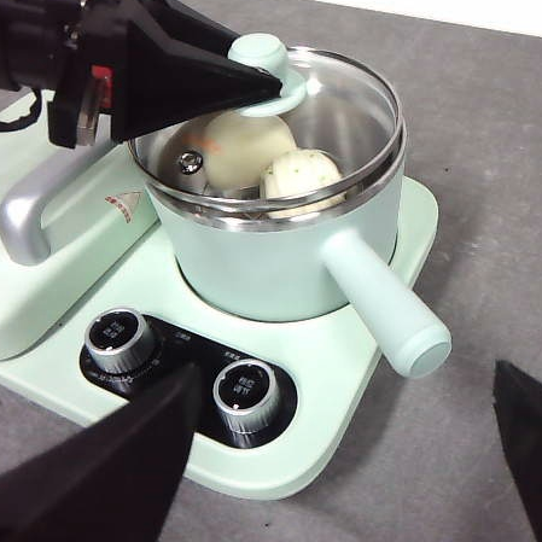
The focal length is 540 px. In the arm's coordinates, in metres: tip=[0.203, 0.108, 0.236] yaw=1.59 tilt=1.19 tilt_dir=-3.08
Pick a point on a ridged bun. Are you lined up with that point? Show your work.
Ridged bun: pixel (299, 174)
Spot straight below the gripper: below the image
Gap right in the image: about -0.036 m
Gap up in the image: about 0.200 m
Image right, in the arm's axes = (cos(yaw), sin(yaw)) = (cos(1.59), sin(1.59)) = (-0.019, 1.000)
Image up, in the arm's axes = (-sin(yaw), cos(yaw)) = (-1.000, -0.019)
Move = gap right * image right + gap up * image up = -0.036 * (-0.019, 1.000) + 0.200 * (-1.000, -0.019) = (-0.199, -0.040) m
New position = tip + move = (0.203, 0.108) + (-0.199, -0.040) = (0.004, 0.068) m
Distance to move = sqrt((-0.199)^2 + (-0.040)^2) = 0.203 m
Lined up (within 0.02 m)? 0.203 >= 0.02, so no
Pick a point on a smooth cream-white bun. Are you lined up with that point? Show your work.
Smooth cream-white bun: pixel (243, 143)
Spot straight below the gripper: below the image
Gap right in the image: about -0.074 m
Gap up in the image: about 0.226 m
Image right, in the arm's axes = (cos(yaw), sin(yaw)) = (cos(1.59), sin(1.59)) = (-0.019, 1.000)
Image up, in the arm's axes = (-sin(yaw), cos(yaw)) = (-1.000, -0.019)
Move = gap right * image right + gap up * image up = -0.074 * (-0.019, 1.000) + 0.226 * (-1.000, -0.019) = (-0.225, -0.078) m
New position = tip + move = (0.203, 0.108) + (-0.225, -0.078) = (-0.022, 0.030) m
Distance to move = sqrt((-0.225)^2 + (-0.078)^2) = 0.238 m
Lined up (within 0.02 m)? 0.238 >= 0.02, so no
